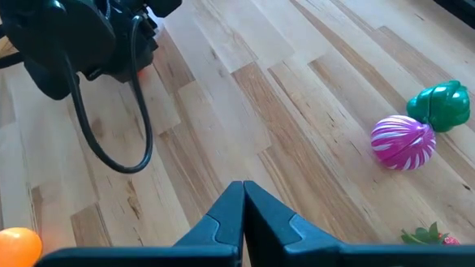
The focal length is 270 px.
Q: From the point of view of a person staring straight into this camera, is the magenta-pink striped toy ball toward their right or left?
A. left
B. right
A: A
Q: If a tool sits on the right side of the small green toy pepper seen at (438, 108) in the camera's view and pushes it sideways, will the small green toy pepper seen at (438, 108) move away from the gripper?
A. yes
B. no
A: B
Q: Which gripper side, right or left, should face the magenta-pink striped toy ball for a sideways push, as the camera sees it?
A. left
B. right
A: B
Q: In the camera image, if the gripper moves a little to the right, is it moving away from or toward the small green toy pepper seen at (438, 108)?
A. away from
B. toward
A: B
